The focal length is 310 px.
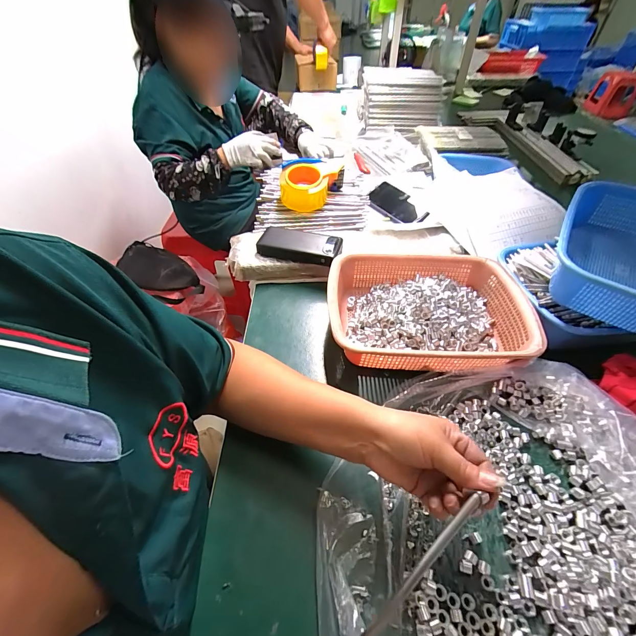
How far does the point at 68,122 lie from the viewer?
3.226 ft

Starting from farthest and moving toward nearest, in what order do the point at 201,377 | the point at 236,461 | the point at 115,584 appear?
the point at 236,461
the point at 201,377
the point at 115,584

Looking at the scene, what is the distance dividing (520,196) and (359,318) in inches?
18.66

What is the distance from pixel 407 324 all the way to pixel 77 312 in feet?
1.33

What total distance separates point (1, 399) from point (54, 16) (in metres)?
1.18

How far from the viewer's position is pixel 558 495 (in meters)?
0.35

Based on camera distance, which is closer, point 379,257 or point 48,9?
point 379,257

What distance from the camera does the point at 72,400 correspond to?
158 mm

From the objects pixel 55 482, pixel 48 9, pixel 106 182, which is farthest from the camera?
pixel 106 182

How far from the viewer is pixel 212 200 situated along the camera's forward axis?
994 mm

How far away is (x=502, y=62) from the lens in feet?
4.93

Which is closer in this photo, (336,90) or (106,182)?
(106,182)

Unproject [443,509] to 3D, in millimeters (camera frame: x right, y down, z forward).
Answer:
(112, 171, 281)

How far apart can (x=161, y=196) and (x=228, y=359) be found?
97.4cm

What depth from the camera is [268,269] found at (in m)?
0.58

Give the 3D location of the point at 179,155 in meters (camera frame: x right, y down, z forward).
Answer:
(-0.353, -0.414, 0.799)

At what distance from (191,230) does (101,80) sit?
45.2 cm

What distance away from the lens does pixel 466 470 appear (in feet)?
0.89

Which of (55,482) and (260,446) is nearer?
(55,482)

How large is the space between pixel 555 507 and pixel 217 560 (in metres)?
0.37

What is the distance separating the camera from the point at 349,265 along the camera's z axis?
1.813 feet

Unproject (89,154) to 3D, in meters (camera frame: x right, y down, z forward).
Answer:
(-0.753, -0.539, 1.034)

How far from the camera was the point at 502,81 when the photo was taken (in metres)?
1.46
